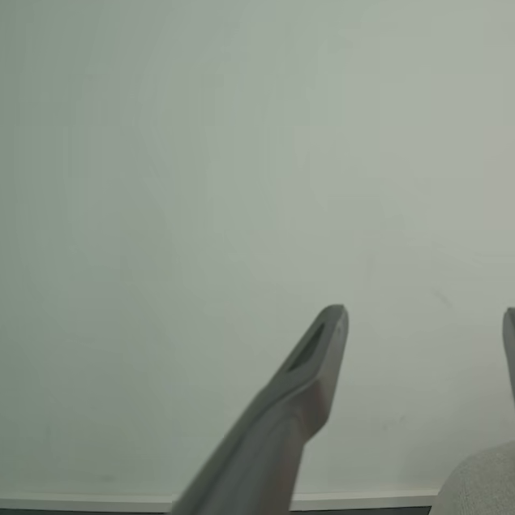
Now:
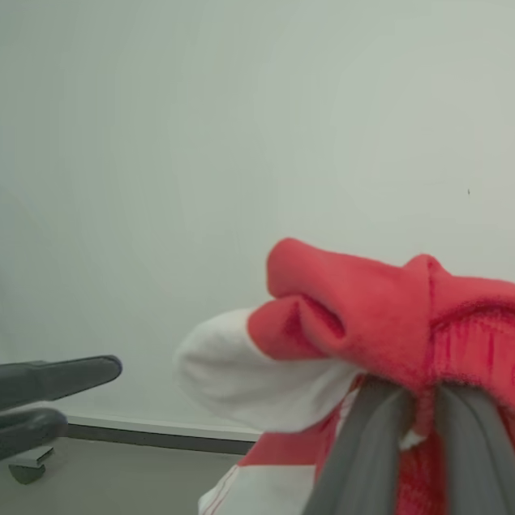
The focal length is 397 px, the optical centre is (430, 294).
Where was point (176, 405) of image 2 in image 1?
[51, 473]
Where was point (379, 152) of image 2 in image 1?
[313, 139]
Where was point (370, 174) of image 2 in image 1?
[302, 167]
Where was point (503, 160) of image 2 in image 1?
[466, 152]
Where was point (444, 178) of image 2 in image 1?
[395, 172]
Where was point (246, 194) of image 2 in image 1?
[135, 192]
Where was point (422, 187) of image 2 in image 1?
[369, 184]
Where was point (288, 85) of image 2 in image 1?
[191, 51]
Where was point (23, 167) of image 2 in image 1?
out of view
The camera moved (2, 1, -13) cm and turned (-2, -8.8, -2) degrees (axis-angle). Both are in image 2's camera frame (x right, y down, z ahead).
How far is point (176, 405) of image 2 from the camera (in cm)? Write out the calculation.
In image 1: (51, 473)
Lens distortion: too large to triangulate
Depth by eye ≈ 86.4 cm
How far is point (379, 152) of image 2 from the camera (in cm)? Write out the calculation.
In image 1: (313, 139)
Lens distortion: small
Corrected for the turn = (313, 139) rotated by (2, 8.8, 2) degrees = (381, 125)
Disparity in y = 125 - 152 = -27 px
Pixels from centre = 125 - 294 = -169 px
Depth = (focal length * move down - pixels from centre * move ahead) / disparity = (397 * 1 - (-169) * (-13)) / (-27) = (397 - 2197) / (-27) = -1800 / (-27) = 66.7 cm
